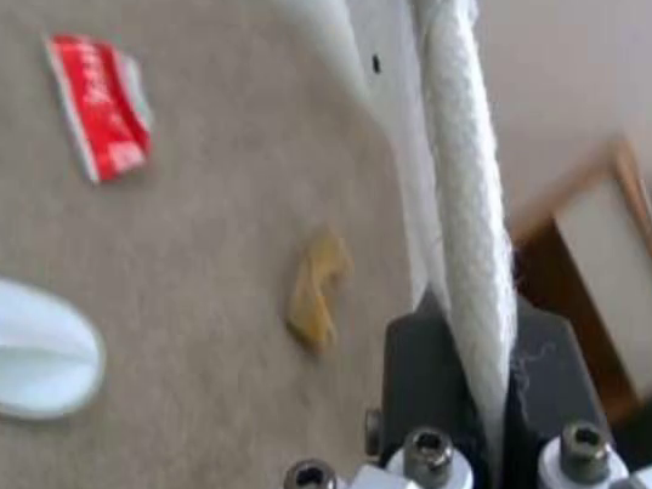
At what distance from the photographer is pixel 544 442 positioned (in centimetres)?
9.1

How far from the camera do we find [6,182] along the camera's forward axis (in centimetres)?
72.7

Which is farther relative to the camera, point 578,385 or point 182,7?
point 182,7

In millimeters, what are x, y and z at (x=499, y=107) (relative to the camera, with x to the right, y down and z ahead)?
(467, -277, 1566)

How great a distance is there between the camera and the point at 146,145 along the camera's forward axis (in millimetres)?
843

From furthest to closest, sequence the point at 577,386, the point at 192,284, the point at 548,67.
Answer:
the point at 548,67 → the point at 192,284 → the point at 577,386

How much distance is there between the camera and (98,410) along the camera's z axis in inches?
26.85

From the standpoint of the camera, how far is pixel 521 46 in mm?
1517

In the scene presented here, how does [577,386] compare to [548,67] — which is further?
[548,67]

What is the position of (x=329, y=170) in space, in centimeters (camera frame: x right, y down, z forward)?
(1.1, -11.0, 121.3)

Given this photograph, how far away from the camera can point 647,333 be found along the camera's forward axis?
119.4 cm

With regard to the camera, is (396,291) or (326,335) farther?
(396,291)

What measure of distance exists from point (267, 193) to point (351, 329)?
0.750ft

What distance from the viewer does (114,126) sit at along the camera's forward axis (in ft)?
2.741

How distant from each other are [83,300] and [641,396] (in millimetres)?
1121

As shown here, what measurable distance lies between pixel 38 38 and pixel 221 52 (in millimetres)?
335

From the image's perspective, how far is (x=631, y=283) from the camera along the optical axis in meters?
1.197

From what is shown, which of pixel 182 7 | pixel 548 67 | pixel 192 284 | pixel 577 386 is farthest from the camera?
pixel 548 67

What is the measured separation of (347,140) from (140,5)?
469mm

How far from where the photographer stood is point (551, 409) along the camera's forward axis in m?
0.095

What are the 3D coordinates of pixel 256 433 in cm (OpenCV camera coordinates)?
(-9.2, 19.4, 81.3)

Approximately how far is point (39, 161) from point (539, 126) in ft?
3.915

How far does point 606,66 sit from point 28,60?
1.234 meters
